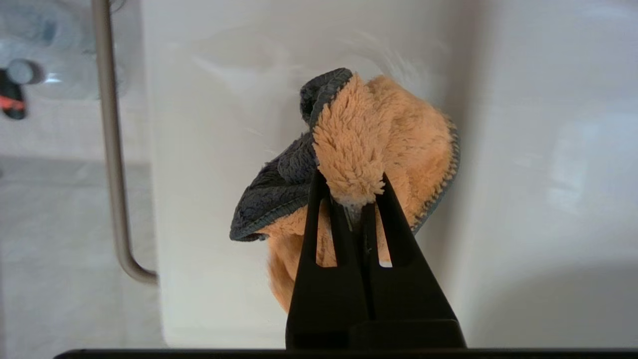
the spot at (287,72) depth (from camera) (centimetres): 26.5
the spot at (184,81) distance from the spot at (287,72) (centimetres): 8.5
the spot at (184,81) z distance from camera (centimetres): 26.4
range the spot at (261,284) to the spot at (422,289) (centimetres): 23.4
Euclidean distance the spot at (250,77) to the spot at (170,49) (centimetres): 6.8
